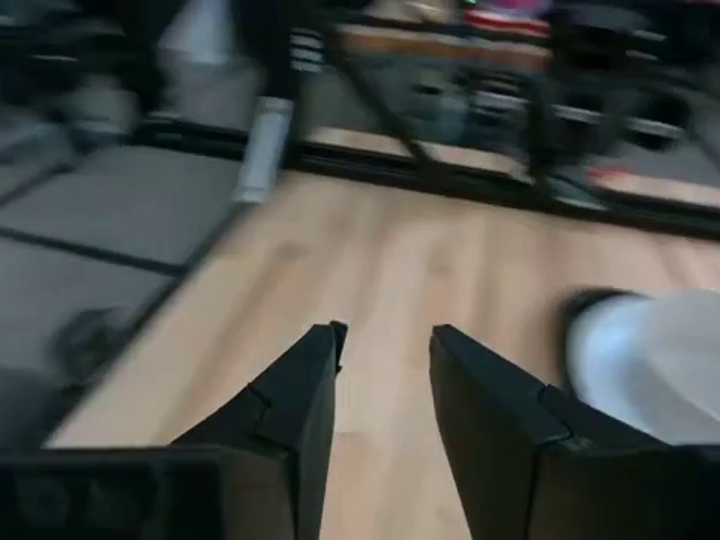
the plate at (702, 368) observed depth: 16 in
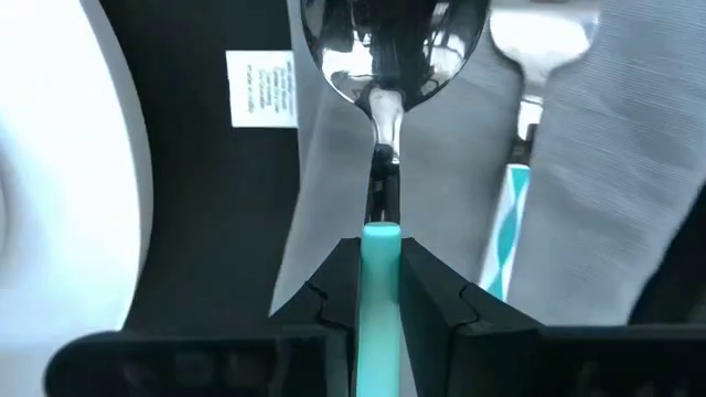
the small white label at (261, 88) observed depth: 5 in
